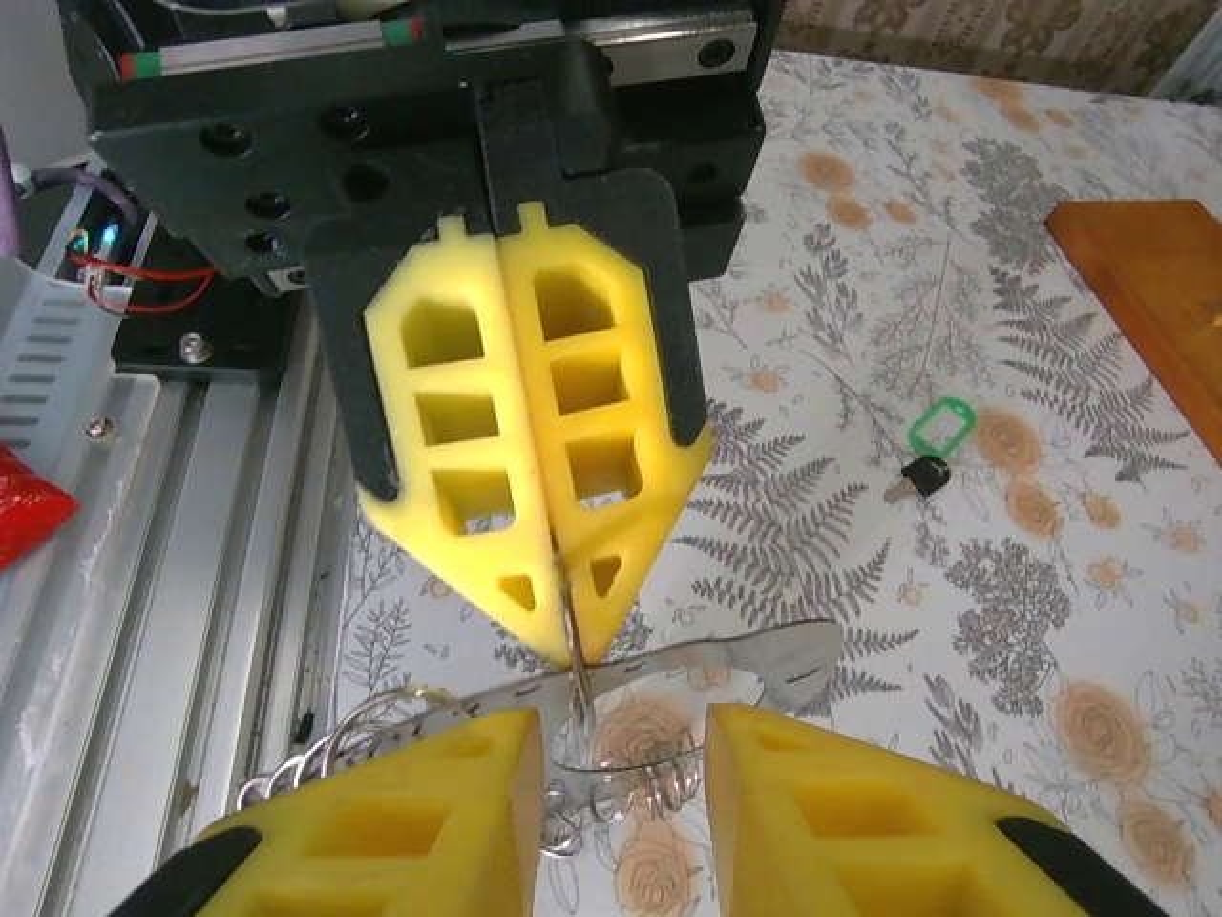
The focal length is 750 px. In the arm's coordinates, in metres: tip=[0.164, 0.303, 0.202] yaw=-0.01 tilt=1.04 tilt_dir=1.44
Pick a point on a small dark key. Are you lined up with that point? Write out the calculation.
Small dark key: pixel (927, 476)
Spot straight below the gripper: (518, 875)
Offset right in the image ≈ 0.187 m
Offset up in the image ≈ 0.169 m
Image right, in the arm's axes = (cos(yaw), sin(yaw)) = (cos(-0.01), sin(-0.01)) = (1.000, -0.010)
Image up, in the arm's axes = (-sin(yaw), cos(yaw)) = (0.010, 1.000)
Move = offset right * image right + offset up * image up = 0.187 * (1.000, -0.010) + 0.169 * (0.010, 1.000) = (0.189, 0.167) m
Target = tip + move = (0.164, 0.303) + (0.189, 0.167) = (0.353, 0.470) m
Length of the move = sqrt(0.189^2 + 0.167^2) = 0.252 m
Lined up (within 0.02 m)? 0.252 >= 0.02, so no
